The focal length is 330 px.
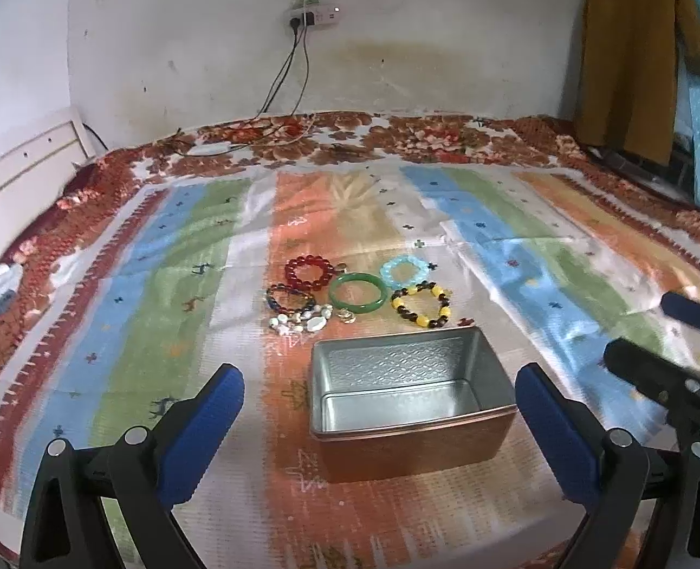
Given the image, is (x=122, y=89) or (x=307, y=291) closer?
(x=307, y=291)

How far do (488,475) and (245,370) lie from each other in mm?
242

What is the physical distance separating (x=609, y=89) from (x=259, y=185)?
4.219ft

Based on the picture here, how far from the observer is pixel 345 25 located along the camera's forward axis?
885mm

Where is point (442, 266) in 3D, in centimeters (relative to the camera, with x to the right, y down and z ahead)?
(13.1, -2.5, 46.1)

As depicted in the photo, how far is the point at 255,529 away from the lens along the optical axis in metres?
0.185

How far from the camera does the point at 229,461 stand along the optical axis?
0.756 ft

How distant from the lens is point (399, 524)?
0.189 metres

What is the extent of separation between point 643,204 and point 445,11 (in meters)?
0.956

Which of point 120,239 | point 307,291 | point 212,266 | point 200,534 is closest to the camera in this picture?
point 200,534

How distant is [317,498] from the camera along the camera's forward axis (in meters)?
0.209

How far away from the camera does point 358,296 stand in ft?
1.363

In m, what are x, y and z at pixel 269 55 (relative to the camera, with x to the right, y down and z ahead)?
(-0.293, -0.772, 0.914)

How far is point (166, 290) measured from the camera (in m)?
0.421

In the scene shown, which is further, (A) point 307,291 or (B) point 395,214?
(B) point 395,214

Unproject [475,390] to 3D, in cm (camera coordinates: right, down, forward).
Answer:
(11.2, 9.7, 27.4)

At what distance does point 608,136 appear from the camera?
905 mm

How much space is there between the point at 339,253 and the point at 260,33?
925 mm

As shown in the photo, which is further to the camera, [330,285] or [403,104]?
[403,104]

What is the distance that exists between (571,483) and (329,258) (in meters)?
0.446

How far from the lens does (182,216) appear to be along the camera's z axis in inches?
24.31

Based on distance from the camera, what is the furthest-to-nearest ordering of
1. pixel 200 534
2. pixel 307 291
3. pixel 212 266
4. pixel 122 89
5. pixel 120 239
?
pixel 122 89
pixel 120 239
pixel 212 266
pixel 307 291
pixel 200 534

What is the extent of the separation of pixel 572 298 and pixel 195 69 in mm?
1258
